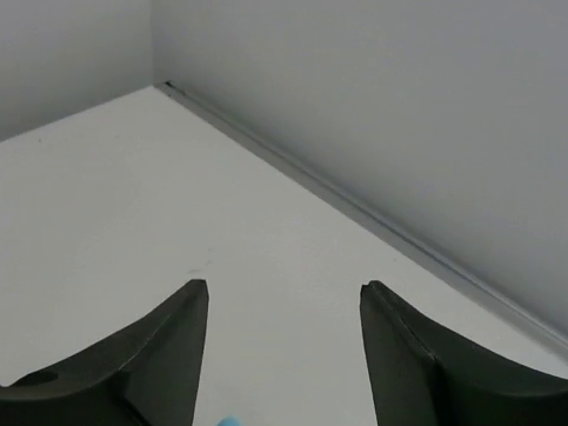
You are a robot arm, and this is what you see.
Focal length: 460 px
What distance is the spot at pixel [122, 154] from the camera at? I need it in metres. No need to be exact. It's roughly 0.66 m from the lens.
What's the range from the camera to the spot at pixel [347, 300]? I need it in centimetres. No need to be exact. Maybe 53 cm.
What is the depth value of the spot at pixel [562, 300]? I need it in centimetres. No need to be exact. Around 56 cm.
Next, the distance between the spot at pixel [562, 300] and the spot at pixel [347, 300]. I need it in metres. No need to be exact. roughly 0.27 m
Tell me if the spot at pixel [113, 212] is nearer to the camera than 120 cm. yes
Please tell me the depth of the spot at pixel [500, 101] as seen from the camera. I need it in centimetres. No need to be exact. That's 51 cm.
